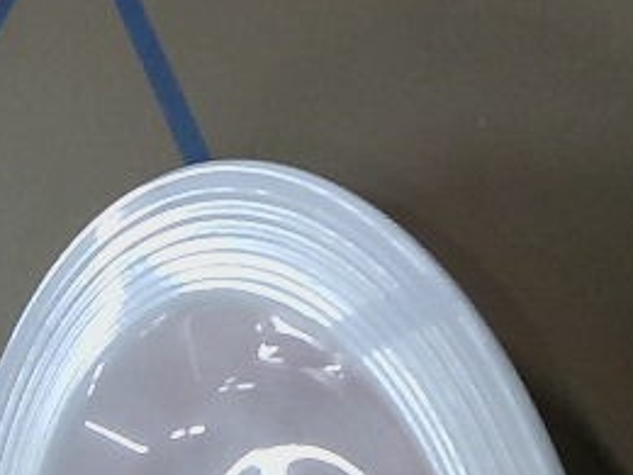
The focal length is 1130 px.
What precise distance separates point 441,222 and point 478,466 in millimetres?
72

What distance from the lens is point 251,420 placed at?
0.849 ft

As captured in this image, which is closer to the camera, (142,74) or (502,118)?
(502,118)

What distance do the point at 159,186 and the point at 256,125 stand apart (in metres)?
0.05

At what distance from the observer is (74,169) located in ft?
1.22

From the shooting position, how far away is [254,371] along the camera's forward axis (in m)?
0.26

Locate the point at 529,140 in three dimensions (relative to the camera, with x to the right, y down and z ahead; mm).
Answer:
(44, -20, 232)

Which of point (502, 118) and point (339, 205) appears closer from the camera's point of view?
point (339, 205)

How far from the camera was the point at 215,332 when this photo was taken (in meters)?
0.26

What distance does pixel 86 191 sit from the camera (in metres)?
0.36

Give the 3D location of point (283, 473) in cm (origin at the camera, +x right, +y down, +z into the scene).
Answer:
(-0.7, 5.2, 25.3)

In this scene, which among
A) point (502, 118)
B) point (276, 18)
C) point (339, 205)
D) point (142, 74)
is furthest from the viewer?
point (142, 74)

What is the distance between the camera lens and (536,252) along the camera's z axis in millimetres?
228

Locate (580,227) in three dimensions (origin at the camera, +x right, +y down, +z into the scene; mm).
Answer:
(53, -2, 220)

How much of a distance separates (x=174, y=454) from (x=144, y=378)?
0.02 meters

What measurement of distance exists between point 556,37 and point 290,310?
79 millimetres

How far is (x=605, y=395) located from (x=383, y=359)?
4.4 cm

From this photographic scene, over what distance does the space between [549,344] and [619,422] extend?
0.072 feet

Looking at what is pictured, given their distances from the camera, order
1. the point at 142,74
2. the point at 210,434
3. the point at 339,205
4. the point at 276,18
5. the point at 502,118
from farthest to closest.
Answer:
the point at 142,74 → the point at 276,18 → the point at 210,434 → the point at 502,118 → the point at 339,205

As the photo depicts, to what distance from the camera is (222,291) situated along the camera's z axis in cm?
25.2

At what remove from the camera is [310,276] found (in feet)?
0.74

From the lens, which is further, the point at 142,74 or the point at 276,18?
the point at 142,74

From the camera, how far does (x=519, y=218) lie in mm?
232
